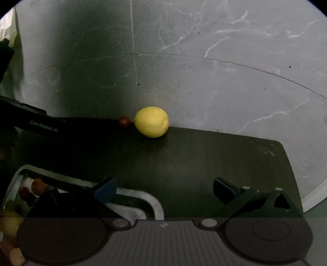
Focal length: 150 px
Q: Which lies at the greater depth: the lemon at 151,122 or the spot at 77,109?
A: The spot at 77,109.
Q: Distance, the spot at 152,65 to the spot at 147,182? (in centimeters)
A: Around 17.0 centimeters.
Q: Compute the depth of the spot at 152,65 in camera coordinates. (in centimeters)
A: Around 20.4 centimeters.
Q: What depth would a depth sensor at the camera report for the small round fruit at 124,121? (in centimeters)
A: Around 27.3 centimeters.
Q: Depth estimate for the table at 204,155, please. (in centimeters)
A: Around 23.6 centimeters.
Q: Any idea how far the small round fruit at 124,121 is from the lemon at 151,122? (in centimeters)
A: Around 7.8 centimeters.
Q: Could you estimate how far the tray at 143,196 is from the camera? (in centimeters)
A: Around 17.5 centimeters.
